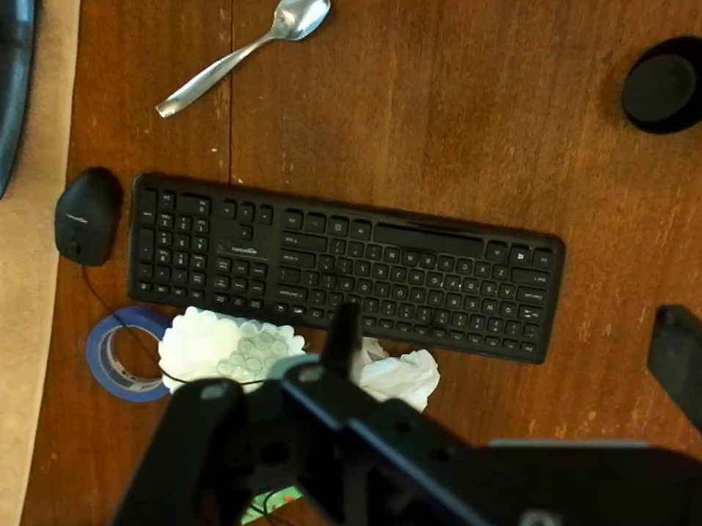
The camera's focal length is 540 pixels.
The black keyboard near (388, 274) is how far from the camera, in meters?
About 0.563 meters
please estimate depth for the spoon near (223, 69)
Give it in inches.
About 20.8 inches
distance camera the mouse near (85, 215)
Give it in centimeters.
About 55.3 centimeters
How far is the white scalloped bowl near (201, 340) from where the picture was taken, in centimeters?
About 55.9 centimeters
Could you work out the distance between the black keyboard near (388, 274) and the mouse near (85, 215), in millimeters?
About 317 millimeters
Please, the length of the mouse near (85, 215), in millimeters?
About 106 millimeters
